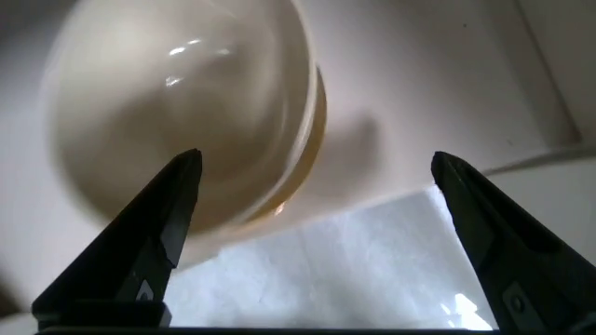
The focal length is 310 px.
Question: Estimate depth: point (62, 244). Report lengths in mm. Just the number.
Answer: 252

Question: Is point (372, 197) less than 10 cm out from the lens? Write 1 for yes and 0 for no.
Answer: 0

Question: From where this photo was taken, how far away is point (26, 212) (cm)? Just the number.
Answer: 26.4

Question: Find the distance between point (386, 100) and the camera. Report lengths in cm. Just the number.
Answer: 20.2

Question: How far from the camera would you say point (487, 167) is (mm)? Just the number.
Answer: 181

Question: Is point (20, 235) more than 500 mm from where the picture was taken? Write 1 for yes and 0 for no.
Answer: 0

